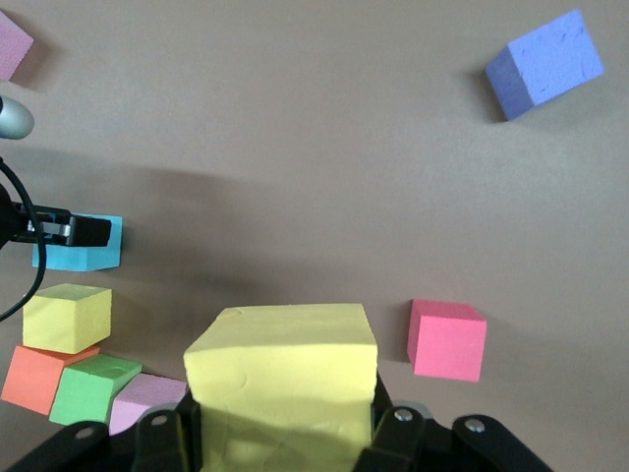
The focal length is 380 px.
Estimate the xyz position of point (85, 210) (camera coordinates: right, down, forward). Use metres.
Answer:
(-0.278, -0.032, 0.454)

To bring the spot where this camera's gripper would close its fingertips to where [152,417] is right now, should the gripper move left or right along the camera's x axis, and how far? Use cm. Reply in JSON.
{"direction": "left", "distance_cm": 3.8}

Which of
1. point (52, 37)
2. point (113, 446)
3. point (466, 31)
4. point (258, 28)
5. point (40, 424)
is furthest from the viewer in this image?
point (40, 424)

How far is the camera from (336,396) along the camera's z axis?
12.0 cm

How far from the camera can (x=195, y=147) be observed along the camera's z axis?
1.403 ft

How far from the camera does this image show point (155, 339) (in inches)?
17.98

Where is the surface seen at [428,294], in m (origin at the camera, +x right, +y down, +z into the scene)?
(0.121, 0.061, 0.410)

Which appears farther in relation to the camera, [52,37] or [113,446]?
[52,37]

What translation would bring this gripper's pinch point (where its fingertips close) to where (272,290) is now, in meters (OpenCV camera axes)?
(-0.039, 0.000, 0.268)

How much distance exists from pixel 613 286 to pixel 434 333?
0.655ft

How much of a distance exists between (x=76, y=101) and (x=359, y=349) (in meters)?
0.479

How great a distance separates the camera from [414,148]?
39.7 centimetres

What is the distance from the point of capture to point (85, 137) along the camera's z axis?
17.50 inches

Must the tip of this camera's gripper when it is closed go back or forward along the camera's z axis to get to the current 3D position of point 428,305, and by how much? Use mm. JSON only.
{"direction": "forward", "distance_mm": 228}

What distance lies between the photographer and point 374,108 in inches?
15.69

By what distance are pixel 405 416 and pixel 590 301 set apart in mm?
378

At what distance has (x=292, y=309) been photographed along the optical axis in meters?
0.173

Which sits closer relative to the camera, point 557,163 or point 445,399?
point 557,163

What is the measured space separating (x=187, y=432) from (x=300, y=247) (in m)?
0.310

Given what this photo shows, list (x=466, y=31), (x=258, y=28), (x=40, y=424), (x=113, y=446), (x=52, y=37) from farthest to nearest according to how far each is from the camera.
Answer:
(x=40, y=424) → (x=52, y=37) → (x=258, y=28) → (x=466, y=31) → (x=113, y=446)

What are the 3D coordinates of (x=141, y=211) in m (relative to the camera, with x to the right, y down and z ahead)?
(-0.206, -0.030, 0.444)

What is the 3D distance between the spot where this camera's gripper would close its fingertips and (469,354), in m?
0.248

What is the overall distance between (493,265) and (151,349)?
405 mm

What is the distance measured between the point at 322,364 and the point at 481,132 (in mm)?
348

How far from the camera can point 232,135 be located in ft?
1.380

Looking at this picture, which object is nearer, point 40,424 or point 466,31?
point 466,31

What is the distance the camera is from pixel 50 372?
1.356ft
